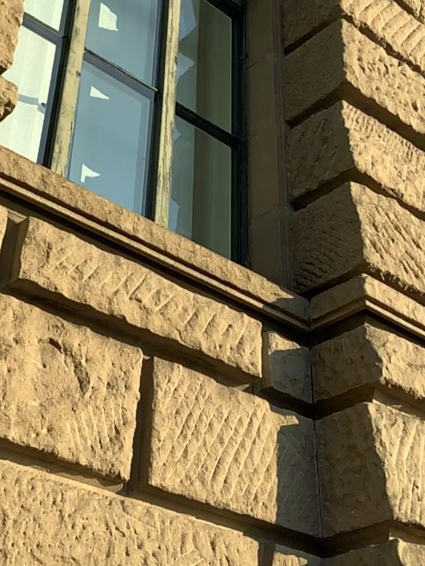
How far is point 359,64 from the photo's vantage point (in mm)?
4566

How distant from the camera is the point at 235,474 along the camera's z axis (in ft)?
11.0

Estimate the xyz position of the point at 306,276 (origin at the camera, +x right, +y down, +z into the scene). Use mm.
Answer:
(394, -31, 3967)

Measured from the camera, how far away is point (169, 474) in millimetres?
3137

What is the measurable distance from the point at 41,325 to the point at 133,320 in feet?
1.25

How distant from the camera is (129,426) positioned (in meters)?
3.11

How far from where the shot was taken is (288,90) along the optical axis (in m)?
4.59

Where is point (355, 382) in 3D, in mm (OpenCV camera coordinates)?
(539, 371, 3632)

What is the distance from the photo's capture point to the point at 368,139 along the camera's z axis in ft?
14.2

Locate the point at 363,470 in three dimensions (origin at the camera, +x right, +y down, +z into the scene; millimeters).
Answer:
(539, 662, 3460)

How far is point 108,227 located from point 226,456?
2.96 feet

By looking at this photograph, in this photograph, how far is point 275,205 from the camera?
14.2ft

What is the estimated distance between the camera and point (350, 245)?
384cm

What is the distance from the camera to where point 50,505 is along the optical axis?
2787mm
